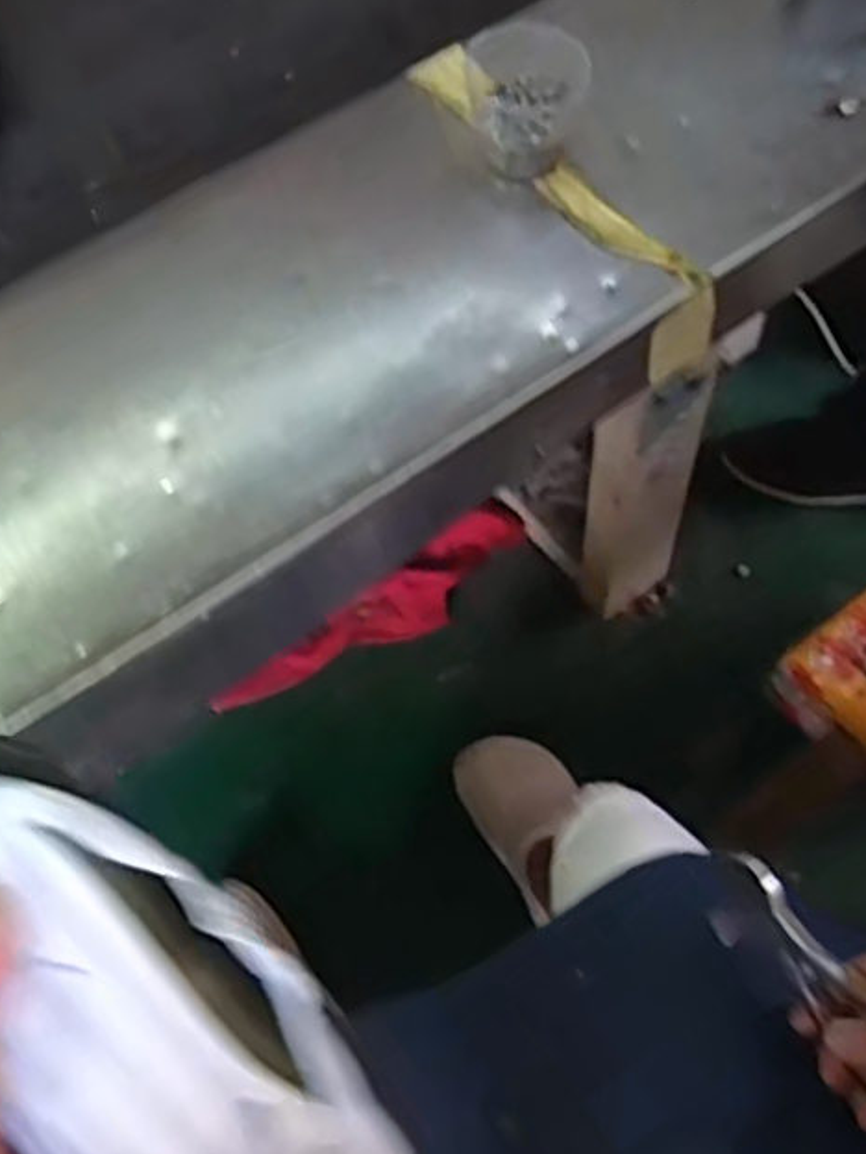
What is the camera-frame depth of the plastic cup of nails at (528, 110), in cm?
57.2
